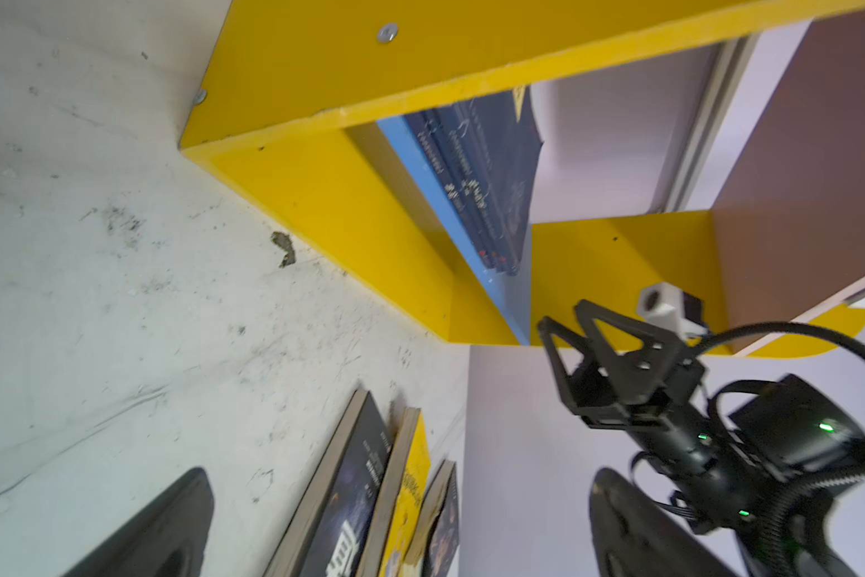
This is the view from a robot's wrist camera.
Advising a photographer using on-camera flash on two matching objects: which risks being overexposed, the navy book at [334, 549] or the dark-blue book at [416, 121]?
The dark-blue book
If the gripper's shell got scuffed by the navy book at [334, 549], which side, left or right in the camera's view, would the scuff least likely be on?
Right
